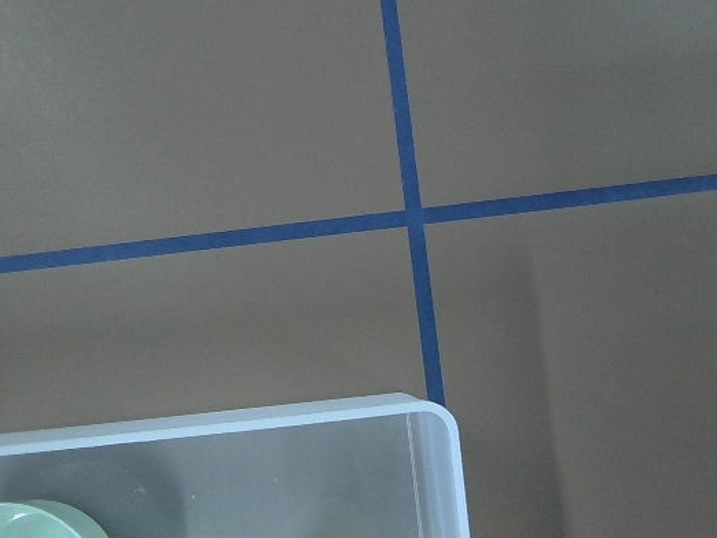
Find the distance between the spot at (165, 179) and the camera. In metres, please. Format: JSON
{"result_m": 0.393}
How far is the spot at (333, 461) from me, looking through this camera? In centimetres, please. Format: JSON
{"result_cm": 38.2}
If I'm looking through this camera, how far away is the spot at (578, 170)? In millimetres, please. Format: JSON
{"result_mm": 391}
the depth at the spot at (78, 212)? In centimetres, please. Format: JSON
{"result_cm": 39.3}
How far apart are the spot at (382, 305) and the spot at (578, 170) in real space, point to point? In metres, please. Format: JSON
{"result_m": 0.145}
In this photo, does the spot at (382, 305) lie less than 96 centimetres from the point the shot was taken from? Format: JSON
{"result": true}
